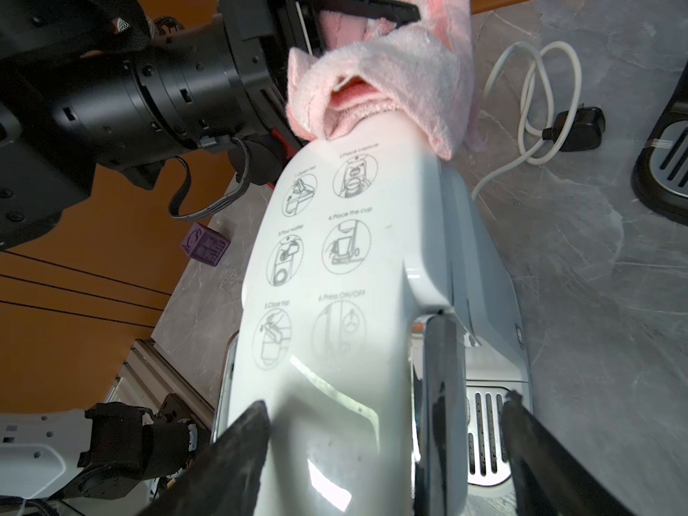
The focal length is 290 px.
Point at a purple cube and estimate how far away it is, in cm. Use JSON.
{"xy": [204, 244], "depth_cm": 56.0}
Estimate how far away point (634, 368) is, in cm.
24.1
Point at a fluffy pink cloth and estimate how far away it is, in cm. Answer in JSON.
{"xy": [382, 69], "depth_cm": 12.2}
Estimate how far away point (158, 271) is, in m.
0.636
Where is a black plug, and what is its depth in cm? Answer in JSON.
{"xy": [583, 138], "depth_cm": 31.3}
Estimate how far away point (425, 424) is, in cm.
8.5
